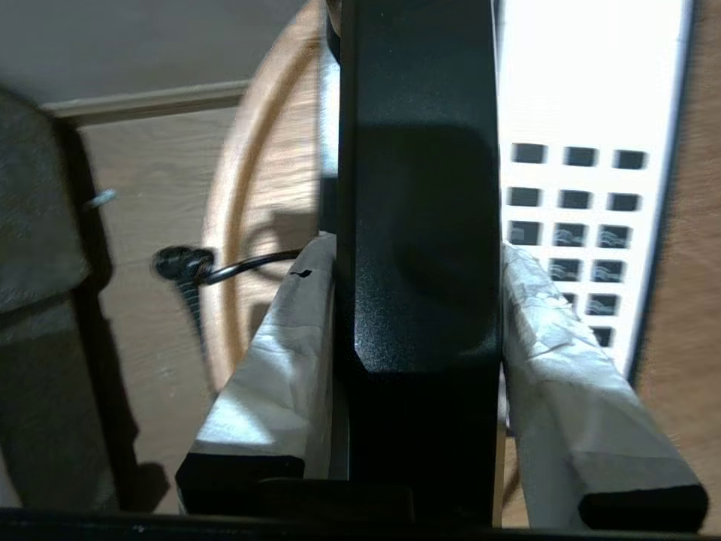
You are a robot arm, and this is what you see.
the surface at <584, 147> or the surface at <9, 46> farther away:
The surface at <9, 46>.
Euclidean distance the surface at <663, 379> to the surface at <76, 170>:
84.4 cm.
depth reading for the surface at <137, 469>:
85.7 cm.
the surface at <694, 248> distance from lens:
25.5 cm.
